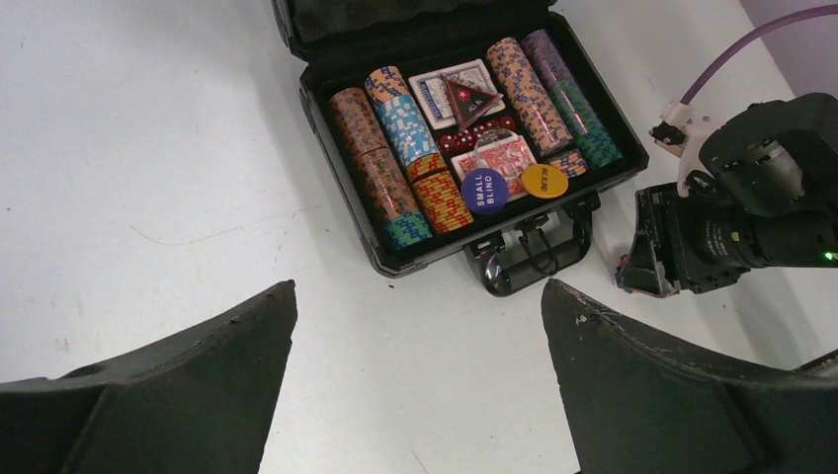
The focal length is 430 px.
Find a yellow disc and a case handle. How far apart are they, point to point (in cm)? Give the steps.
Yellow disc: pixel (545, 182), depth ≈ 43.2 cm
Case handle: pixel (504, 280), depth ≈ 41.1 cm
Gap across the image ≈ 10.9 cm
Depth gap = 43.2 − 41.1 = 2.1 cm
Straight-line distance = √(gap across the image² + depth gap²) = √(10.9² + 2.1²) = 11.1 cm
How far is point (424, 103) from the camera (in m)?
0.447
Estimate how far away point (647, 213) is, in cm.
37.6
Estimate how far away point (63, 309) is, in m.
0.342
